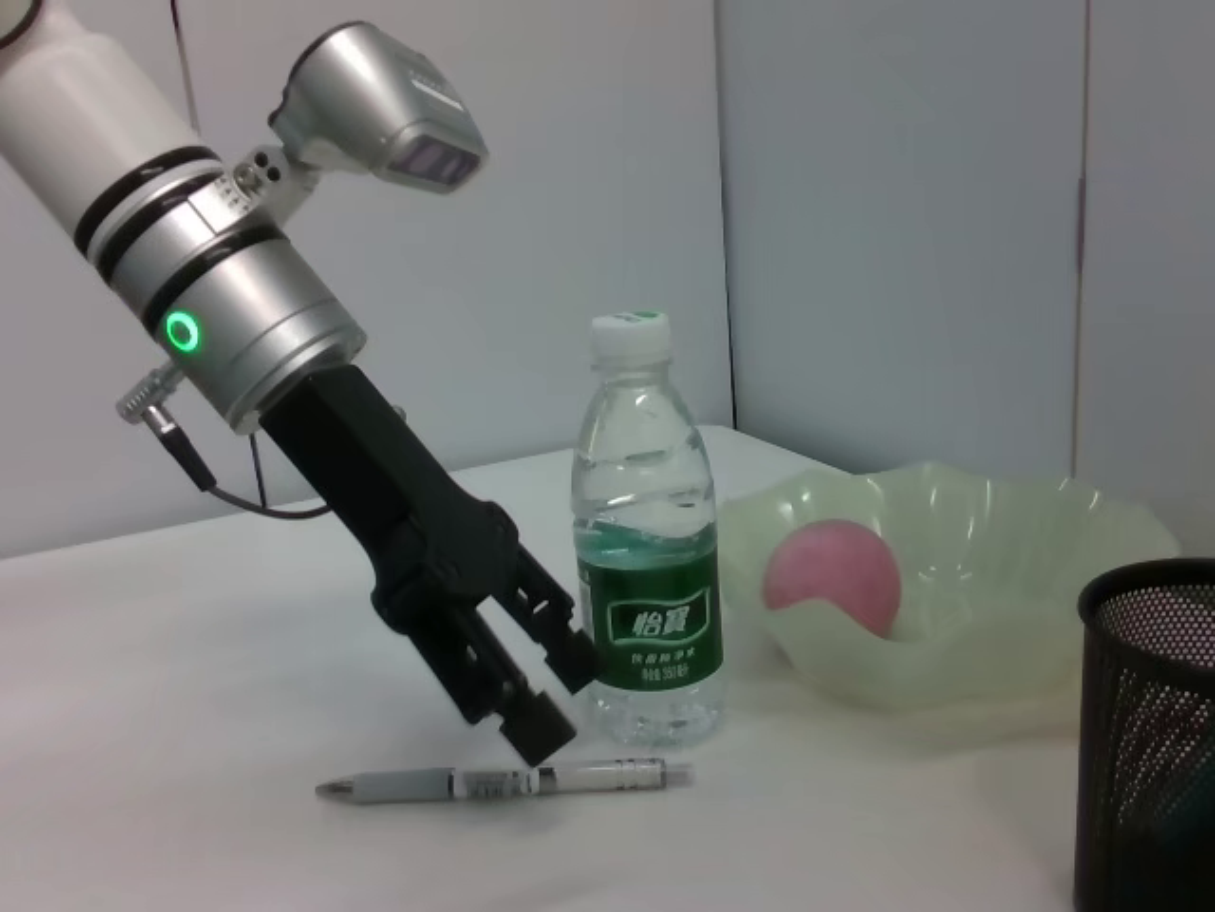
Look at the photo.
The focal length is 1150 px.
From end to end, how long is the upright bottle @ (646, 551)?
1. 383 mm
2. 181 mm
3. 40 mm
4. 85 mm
2

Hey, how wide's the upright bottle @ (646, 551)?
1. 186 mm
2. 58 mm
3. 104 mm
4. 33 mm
2

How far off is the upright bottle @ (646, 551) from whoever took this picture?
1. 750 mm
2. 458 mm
2

